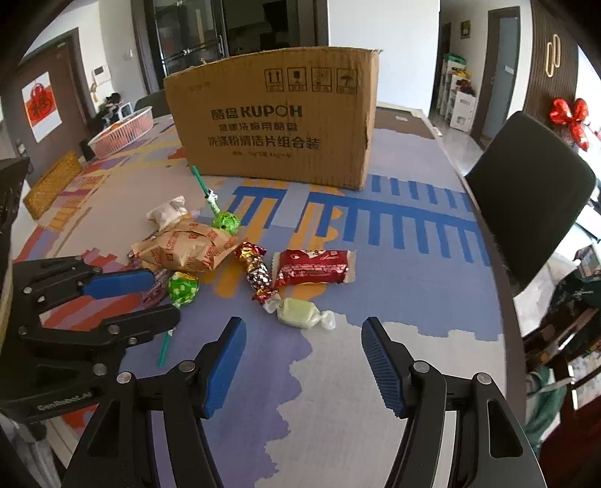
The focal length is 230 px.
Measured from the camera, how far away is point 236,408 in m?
0.117

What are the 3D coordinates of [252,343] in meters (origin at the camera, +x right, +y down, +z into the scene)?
(-0.034, 0.057, 0.145)

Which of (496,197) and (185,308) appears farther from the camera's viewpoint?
(496,197)

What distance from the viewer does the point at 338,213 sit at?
21.8 centimetres

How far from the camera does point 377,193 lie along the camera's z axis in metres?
0.235

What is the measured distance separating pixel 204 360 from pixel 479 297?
0.654 feet

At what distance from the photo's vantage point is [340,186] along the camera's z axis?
23.9cm

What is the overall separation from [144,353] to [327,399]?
0.139 metres

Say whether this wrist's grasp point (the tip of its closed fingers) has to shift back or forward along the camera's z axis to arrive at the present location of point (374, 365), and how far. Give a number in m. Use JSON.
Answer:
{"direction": "back", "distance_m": 0.033}

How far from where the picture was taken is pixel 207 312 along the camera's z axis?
16.0 cm

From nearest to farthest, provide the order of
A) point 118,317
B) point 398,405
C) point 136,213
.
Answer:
point 398,405 < point 118,317 < point 136,213

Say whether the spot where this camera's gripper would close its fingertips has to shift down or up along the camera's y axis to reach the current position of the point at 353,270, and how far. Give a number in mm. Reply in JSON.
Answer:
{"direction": "up", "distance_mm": 28}

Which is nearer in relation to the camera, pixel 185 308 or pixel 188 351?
pixel 188 351

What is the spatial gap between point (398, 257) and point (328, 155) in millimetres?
117

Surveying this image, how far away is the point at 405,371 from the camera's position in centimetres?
7.2

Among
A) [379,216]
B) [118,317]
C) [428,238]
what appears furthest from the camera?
[379,216]

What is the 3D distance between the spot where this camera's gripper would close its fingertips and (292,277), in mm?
40

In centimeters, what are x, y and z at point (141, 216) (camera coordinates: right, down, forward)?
(-21.0, -5.5, 24.3)

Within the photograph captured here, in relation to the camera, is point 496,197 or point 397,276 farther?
point 496,197

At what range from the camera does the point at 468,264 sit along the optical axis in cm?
17.2

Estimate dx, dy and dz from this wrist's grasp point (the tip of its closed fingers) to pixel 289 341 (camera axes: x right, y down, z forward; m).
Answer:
(-0.010, 0.018, 0.016)

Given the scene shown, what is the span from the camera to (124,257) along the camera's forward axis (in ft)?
0.658

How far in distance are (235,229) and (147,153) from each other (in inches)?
15.88

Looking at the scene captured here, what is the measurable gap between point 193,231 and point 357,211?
0.150m

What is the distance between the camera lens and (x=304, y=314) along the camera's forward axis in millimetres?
146

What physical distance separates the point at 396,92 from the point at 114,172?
4.464 ft

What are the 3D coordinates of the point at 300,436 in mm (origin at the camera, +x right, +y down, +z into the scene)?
(-2, 104, 106)
